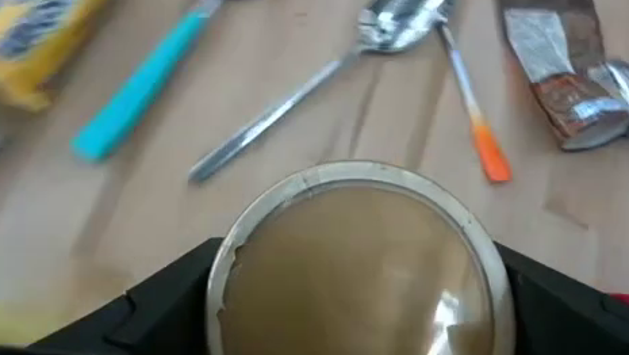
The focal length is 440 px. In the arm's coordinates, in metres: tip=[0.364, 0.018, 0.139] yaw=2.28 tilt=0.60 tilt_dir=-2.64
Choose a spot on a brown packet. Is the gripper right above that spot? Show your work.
Brown packet: at (557, 65)
Spot straight below the gripper: (351, 255)
Error right in the image ≈ 0.182 m
Error up in the image ≈ 0.139 m
Image right, in the arm's axes = (cos(yaw), sin(yaw)) = (cos(2.28), sin(2.28)) = (-0.651, 0.759)
Image up, in the arm's axes = (-sin(yaw), cos(yaw)) = (-0.759, -0.651)
Move = error right × image right + error up × image up = 0.182 × (-0.651, 0.759) + 0.139 × (-0.759, -0.651) = (-0.224, 0.048) m
Target = tip + move = (0.364, 0.018) + (-0.224, 0.048) = (0.140, 0.066) m
Length of the move = √((-0.224)² + 0.048²) = 0.229 m
Lined up (within 0.02 m)? 0.229 ≥ 0.02, so no
